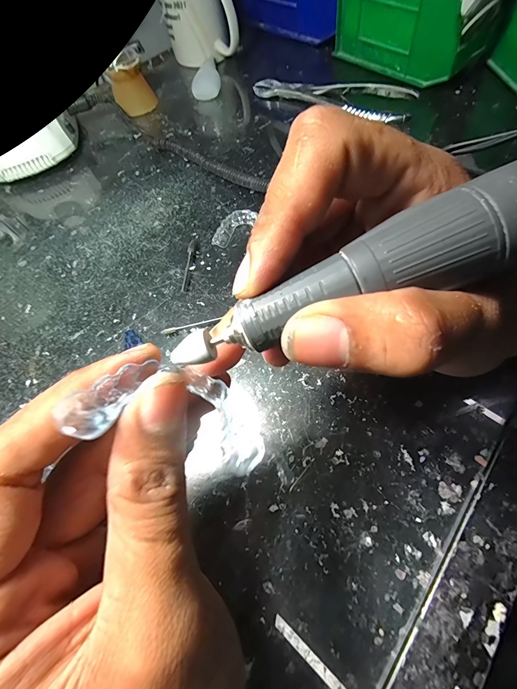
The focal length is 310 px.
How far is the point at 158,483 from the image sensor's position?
91 millimetres

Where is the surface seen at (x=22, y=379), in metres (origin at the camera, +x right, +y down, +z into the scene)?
(-0.165, 0.022, 0.244)

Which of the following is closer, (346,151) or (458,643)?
(346,151)

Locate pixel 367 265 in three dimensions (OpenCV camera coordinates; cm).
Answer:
(2.9, -2.1, 7.7)

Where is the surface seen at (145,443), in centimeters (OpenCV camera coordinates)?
(-3.0, 2.6, 9.1)

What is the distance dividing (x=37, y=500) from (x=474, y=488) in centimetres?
20.2

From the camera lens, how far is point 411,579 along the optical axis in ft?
0.523

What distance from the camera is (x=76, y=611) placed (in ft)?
0.292

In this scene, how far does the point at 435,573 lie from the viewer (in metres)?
0.159

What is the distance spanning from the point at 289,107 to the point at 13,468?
43.0 cm

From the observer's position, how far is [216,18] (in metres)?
0.370

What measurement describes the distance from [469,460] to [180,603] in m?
0.171

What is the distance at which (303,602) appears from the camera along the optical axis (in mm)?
163

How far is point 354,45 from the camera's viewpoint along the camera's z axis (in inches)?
13.94

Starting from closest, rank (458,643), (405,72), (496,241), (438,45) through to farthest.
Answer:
(496,241)
(458,643)
(438,45)
(405,72)

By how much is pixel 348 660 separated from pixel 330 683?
12 millimetres

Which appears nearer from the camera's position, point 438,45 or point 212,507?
point 212,507

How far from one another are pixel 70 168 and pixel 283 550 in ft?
1.360

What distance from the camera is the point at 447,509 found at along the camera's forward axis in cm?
16.9

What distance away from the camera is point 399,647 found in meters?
0.152

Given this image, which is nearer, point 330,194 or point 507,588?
point 330,194

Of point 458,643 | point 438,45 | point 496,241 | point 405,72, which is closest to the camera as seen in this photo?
point 496,241

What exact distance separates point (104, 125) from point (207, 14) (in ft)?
0.640
